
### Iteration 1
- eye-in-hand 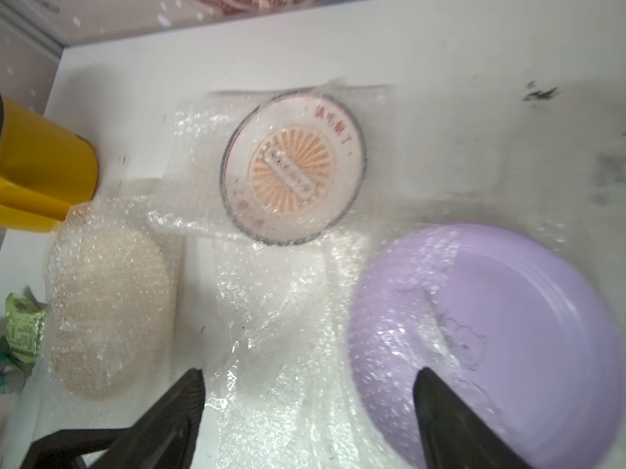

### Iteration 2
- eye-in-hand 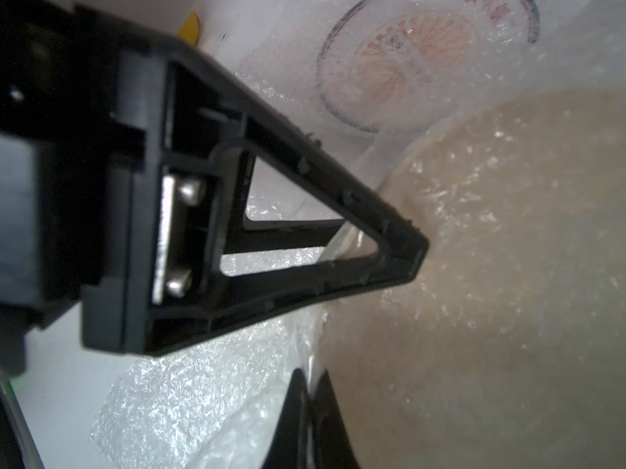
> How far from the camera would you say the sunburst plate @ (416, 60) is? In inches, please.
The camera is separated from the sunburst plate @ (416, 60) by 9.4 inches.
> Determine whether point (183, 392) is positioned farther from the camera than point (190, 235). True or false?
true
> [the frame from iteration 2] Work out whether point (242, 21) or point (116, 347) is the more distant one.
Of point (242, 21) and point (116, 347), the camera is farther from point (242, 21).
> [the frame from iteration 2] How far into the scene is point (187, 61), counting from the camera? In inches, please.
From the look of it, point (187, 61) is 1.9 inches from the camera.
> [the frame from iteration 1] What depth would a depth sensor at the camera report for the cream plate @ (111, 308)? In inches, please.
The z-distance from the camera to the cream plate @ (111, 308) is 12.5 inches.
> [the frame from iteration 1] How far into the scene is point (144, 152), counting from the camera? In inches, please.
Point (144, 152) appears at a camera distance of 15.7 inches.
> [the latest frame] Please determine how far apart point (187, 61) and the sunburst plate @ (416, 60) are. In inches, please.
Straight-line distance, point (187, 61) to the sunburst plate @ (416, 60): 9.9 inches.
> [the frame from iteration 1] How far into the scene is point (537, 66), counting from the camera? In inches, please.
The estimated depth of point (537, 66) from the camera is 10.7 inches.
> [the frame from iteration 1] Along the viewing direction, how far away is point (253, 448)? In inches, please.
The depth of point (253, 448) is 10.8 inches.
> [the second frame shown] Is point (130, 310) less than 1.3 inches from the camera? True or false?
false
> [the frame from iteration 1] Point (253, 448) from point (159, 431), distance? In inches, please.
Point (253, 448) and point (159, 431) sit about 10.3 inches from each other.
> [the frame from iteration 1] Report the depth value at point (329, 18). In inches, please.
The distance from the camera to point (329, 18) is 13.9 inches.
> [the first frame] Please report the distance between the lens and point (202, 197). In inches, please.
The camera is separated from point (202, 197) by 12.5 inches.
